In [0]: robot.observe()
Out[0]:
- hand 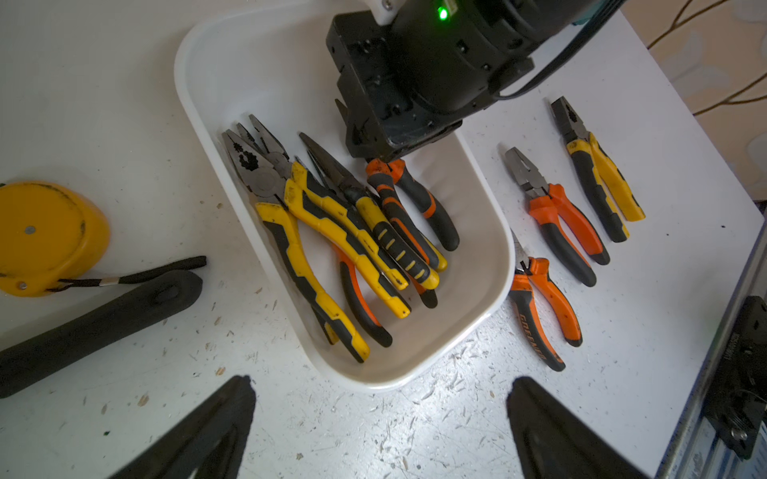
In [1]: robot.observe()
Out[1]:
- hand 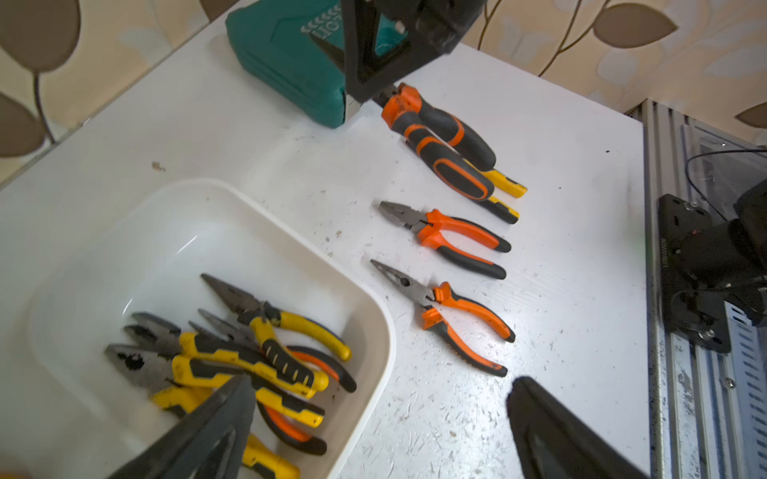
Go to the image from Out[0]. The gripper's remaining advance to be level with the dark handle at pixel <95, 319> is 6cm.
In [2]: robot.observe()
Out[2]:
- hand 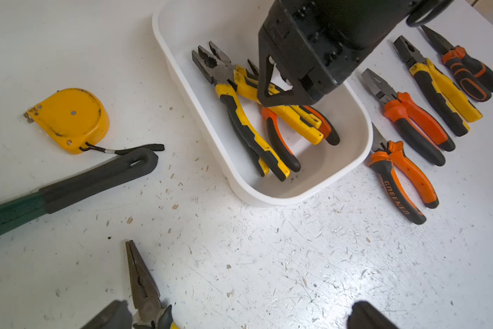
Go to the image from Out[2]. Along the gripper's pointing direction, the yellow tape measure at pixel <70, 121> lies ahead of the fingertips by 17cm.
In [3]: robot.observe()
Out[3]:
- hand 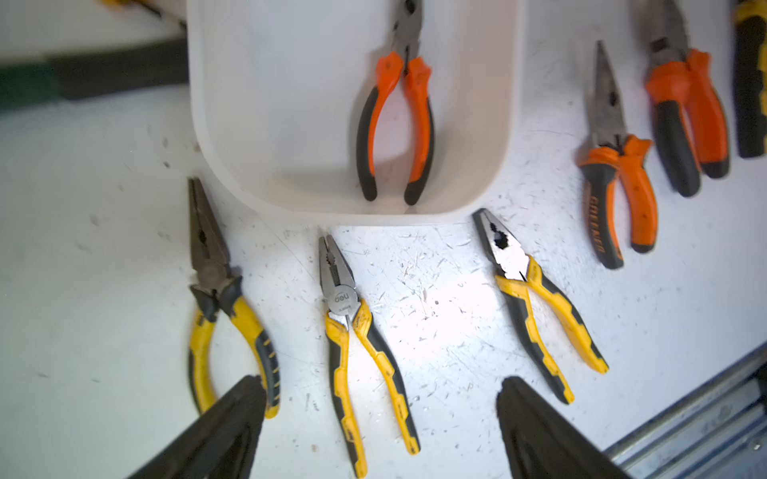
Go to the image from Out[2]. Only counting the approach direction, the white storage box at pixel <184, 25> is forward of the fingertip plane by 28cm.
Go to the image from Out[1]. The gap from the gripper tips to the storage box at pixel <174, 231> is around 28cm.
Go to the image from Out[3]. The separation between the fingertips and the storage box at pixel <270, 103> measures 18cm.
